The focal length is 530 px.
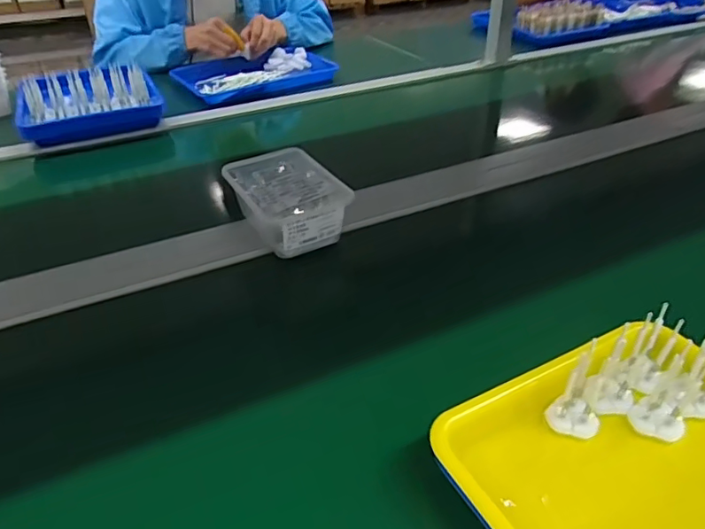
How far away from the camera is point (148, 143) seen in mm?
1078

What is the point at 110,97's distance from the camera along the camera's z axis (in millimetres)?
997

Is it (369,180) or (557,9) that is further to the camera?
(369,180)

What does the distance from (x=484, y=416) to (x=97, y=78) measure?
3.133 ft

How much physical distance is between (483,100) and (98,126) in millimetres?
931

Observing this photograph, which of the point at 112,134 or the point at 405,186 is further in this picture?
the point at 405,186

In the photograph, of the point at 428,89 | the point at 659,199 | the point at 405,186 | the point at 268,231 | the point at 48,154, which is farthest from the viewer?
the point at 428,89

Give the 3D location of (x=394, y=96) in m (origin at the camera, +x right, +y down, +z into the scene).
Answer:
(0.124, -0.495, 1.563)

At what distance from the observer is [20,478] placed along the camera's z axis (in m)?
0.859

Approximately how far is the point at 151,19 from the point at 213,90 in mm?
387

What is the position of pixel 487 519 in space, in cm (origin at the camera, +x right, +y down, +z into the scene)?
(8.4, 15.9, 32.9)

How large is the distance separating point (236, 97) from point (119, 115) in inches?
9.66

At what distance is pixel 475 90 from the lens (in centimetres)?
139.5

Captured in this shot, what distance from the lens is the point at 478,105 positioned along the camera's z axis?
4.640 ft

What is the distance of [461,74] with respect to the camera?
1.378 m

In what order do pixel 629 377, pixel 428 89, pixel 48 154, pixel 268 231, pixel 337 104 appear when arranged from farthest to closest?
pixel 337 104 > pixel 428 89 > pixel 48 154 > pixel 268 231 > pixel 629 377

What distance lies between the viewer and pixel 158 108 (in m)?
0.982

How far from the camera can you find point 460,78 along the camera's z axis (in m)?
1.408

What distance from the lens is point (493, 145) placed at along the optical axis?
57.59 inches

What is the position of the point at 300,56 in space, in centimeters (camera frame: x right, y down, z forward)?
(-12.8, -51.4, 130.9)

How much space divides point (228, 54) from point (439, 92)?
1.907 feet

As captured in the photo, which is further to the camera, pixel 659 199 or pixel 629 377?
pixel 659 199

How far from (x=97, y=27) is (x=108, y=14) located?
0.136ft
